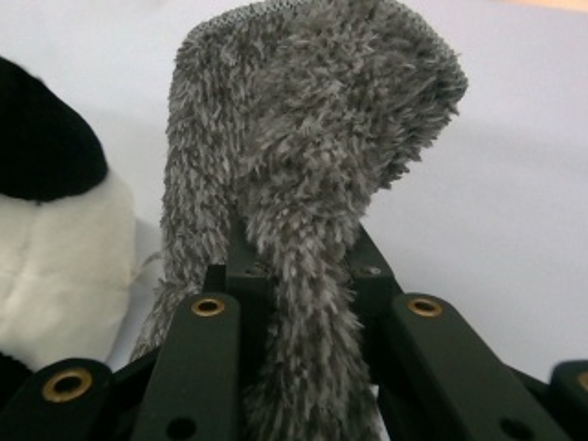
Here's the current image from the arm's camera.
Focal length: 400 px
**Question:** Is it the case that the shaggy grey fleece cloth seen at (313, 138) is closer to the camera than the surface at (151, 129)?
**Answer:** yes

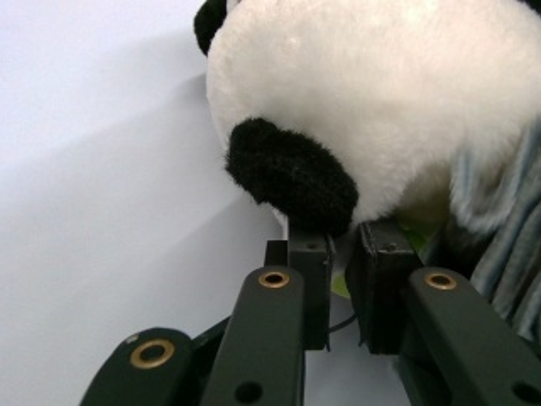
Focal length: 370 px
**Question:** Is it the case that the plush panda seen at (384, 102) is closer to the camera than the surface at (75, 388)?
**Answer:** yes

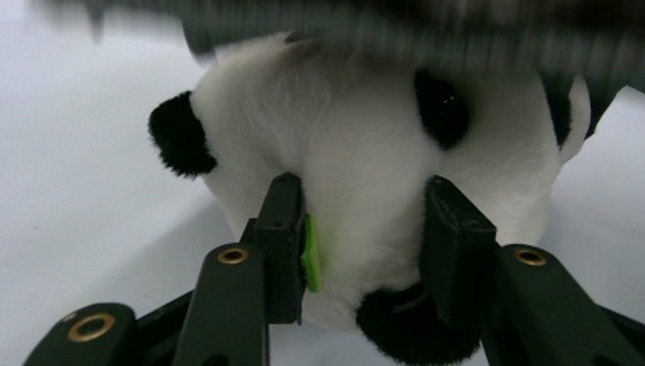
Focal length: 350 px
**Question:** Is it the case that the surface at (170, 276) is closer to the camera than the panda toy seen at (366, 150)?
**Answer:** no

